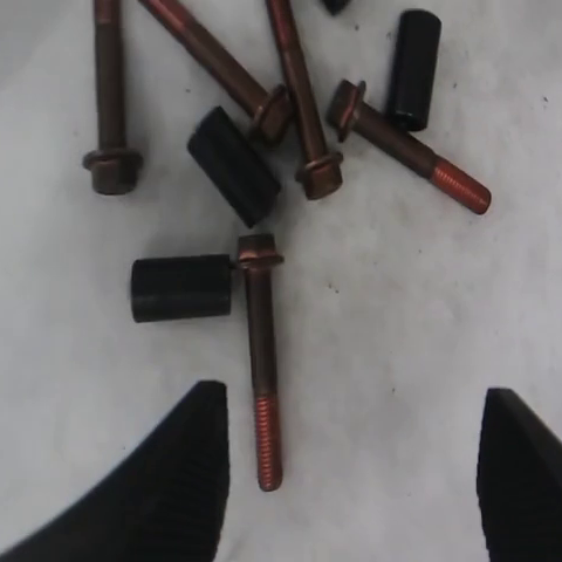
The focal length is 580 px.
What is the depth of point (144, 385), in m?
0.199
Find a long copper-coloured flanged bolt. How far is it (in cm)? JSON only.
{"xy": [351, 114], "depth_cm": 20.3}
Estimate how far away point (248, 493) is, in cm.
20.4
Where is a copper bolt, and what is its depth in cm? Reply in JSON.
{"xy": [271, 110], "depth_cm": 19.8}
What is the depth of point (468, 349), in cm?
22.2
